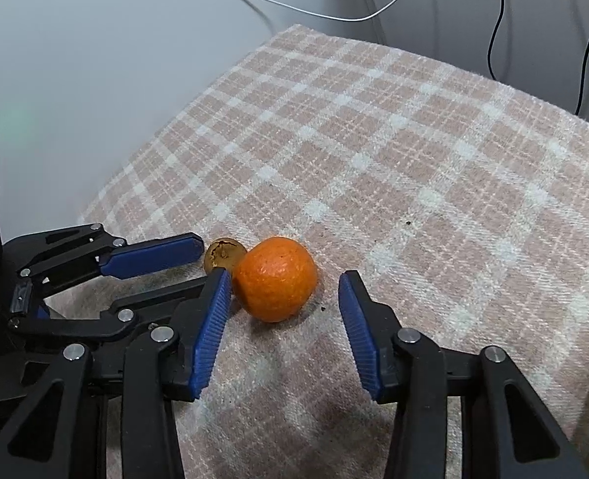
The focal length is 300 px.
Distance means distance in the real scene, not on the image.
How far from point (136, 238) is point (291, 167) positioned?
13.1 cm

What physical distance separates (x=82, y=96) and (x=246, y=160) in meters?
0.187

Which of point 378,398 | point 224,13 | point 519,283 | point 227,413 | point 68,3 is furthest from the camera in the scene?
point 224,13

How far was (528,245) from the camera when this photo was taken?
0.111 meters

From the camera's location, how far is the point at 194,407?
13.4 centimetres

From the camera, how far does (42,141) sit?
0.689 feet

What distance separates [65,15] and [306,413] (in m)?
0.347

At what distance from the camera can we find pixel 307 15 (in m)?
0.312

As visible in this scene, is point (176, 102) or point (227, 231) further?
point (176, 102)

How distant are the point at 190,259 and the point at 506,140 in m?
0.194

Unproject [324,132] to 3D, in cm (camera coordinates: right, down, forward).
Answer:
(2.0, -7.0, 19.0)

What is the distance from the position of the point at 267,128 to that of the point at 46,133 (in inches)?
8.84

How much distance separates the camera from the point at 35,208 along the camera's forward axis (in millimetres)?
238

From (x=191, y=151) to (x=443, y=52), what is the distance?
377 millimetres

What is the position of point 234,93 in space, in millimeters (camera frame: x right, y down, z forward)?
(-57, -138, 259)

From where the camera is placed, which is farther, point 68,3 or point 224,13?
point 224,13

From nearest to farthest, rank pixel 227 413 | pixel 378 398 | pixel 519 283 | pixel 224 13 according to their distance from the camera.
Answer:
pixel 378 398
pixel 519 283
pixel 227 413
pixel 224 13

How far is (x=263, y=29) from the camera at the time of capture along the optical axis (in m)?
0.294

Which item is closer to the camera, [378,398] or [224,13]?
[378,398]

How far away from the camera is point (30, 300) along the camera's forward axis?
0.349ft

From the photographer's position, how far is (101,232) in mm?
159

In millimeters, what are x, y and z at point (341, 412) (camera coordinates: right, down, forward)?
(20, 75, 114)

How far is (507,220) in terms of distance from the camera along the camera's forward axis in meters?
0.120
